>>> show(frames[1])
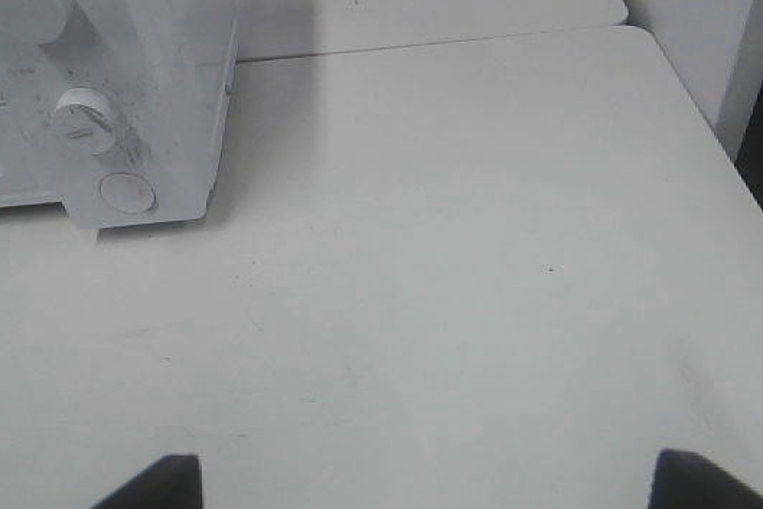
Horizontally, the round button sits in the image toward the left.
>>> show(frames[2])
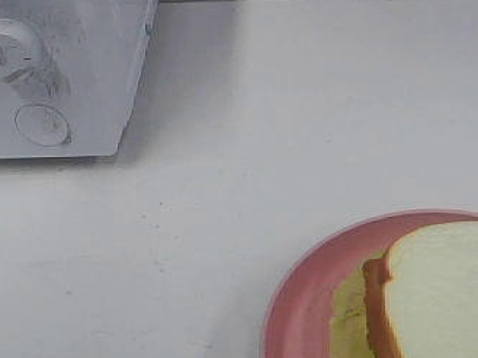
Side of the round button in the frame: left.
